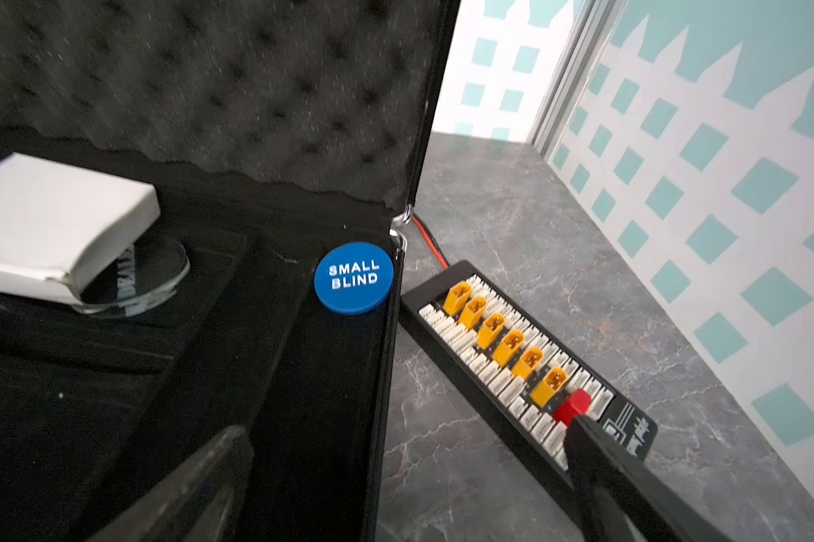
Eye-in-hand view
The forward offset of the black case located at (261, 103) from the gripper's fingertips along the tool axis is 15.3 cm.
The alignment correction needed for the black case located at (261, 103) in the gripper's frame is 8.7 cm left and 8.6 cm up.
